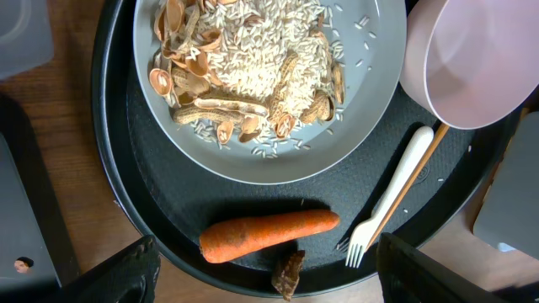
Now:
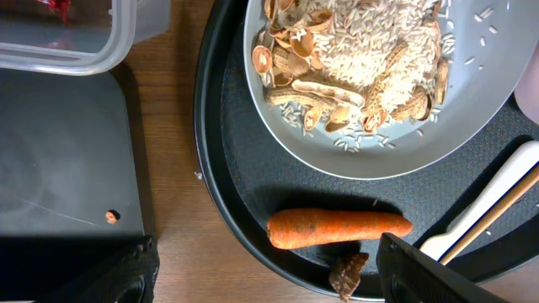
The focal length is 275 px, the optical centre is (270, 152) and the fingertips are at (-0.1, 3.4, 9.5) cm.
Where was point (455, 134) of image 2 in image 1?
[360, 128]
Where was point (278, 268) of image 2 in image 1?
[219, 282]
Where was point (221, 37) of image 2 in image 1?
[112, 63]
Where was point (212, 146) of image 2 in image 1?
[126, 173]
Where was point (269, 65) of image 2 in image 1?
[170, 86]
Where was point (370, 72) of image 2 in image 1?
[268, 84]
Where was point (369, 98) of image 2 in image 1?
[271, 107]
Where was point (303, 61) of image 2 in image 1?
[202, 79]
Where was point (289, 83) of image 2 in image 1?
[193, 102]
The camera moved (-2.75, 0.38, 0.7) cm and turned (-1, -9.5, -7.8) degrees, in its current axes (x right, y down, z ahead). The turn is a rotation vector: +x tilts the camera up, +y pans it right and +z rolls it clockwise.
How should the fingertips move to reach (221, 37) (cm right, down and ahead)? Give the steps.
Match in image 1: (112, 63)
Lens distortion: small
Without the rotation = (112, 63) rotated by (1, 9.5, 7.8) degrees = (179, 48)
Parallax in x = 179 - 221 = -42 px
Pixels from centre = 179 - 270 = -91 px
Depth = (focal length * move right - pixels from centre * move ahead) / parallax = (275 * (-2.75) - (-91) * 0.7) / (-42) = (-756.25 - (-63.7)) / (-42) = -692.55 / (-42) = 16.5 cm
Right of the camera = (x - centre x) * depth / focal length = (221 - 270) * 16.5 / 275 = -2.9 cm
Down from the camera = (y - centre y) * depth / focal length = (37 - 152) * 16.5 / 275 = -6.9 cm
Offset = (right, down, depth) - fingertips = (-2.9, -6.9, 16.5) - (-0.1, 3.4, 9.5) = (-2.8, -10.3, 7.0) cm
Between the fingers? no
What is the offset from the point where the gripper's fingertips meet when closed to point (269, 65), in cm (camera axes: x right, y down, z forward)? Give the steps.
Match in image 1: (170, 86)
Lens distortion: small
Without the rotation = (170, 86) rotated by (1, 9.5, 7.8) degrees = (228, 74)
Parallax in x = 228 - 269 = -41 px
Pixels from centre = 228 - 270 = -42 px
Depth = (focal length * move right - pixels from centre * move ahead) / parallax = (275 * (-2.75) - (-42) * 0.7) / (-41) = (-756.25 - (-29.4)) / (-41) = -726.85 / (-41) = 17.7 cm
Right of the camera = (x - centre x) * depth / focal length = (269 - 270) * 17.7 / 275 = -0.1 cm
Down from the camera = (y - centre y) * depth / focal length = (65 - 152) * 17.7 / 275 = -5.6 cm
Offset = (right, down, depth) - fingertips = (-0.1, -5.6, 17.7) - (-0.1, 3.4, 9.5) = (0.0, -9.0, 8.2) cm
Between the fingers? no
